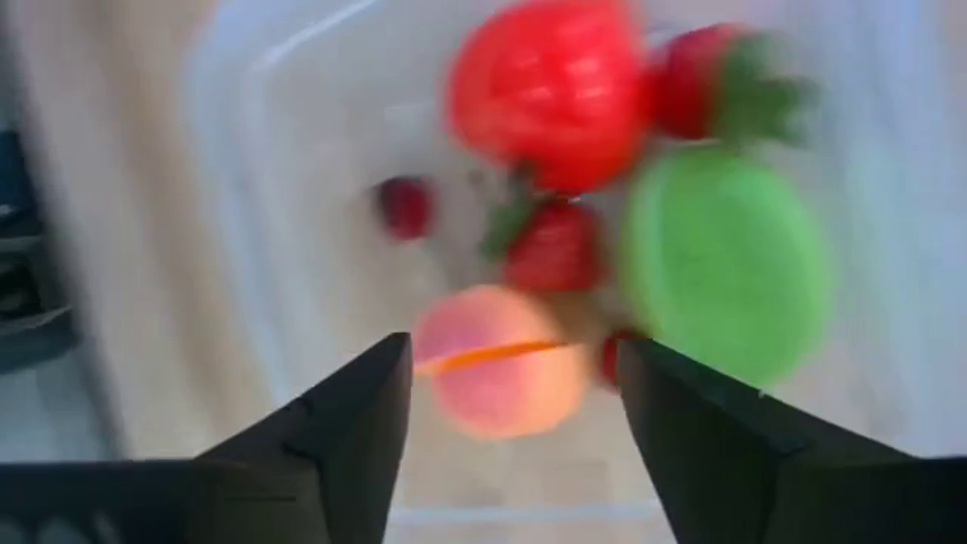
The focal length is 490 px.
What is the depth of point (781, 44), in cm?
14.9
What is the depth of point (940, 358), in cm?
14.6
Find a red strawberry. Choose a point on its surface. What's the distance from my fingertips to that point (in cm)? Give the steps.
Where the fingertips would meet: at (529, 353), depth ≈ 10.9 cm
Red strawberry: at (552, 263), depth ≈ 15.3 cm
Ahead = object depth - fingertip depth = 15.3 - 10.9 = 4.4 cm
Right of the fingertips ≈ 1.1 cm
Down from the fingertips ≈ -2.0 cm
Distance = sqrt(ahead^2 + right^2 + down^2) = sqrt(4.4^2 + 1.1^2 + (-2.0)^2) = 5.0 cm
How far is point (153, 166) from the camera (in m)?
0.247
